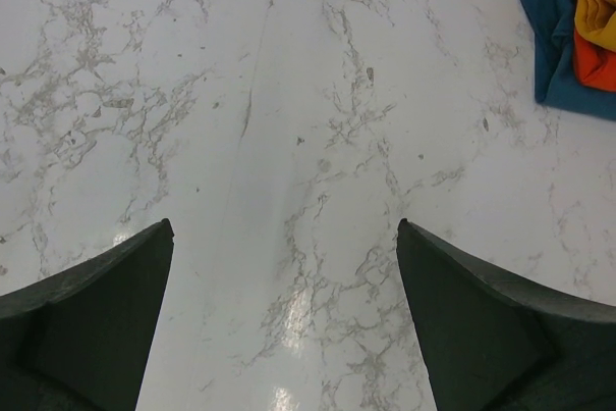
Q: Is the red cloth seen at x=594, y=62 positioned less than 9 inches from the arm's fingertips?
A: No.
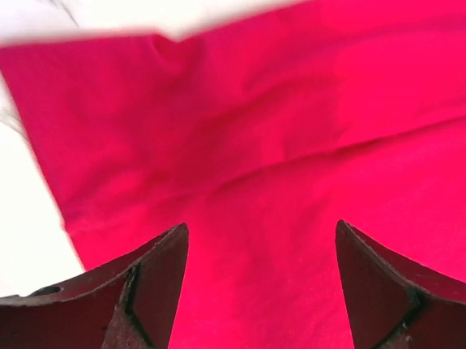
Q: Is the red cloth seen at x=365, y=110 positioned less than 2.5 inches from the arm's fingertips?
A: No.
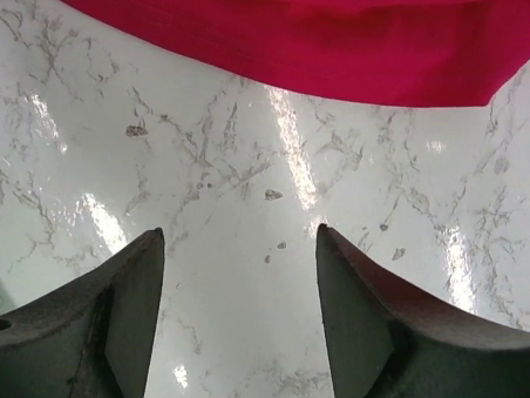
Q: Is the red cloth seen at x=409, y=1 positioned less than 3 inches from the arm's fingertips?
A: No.
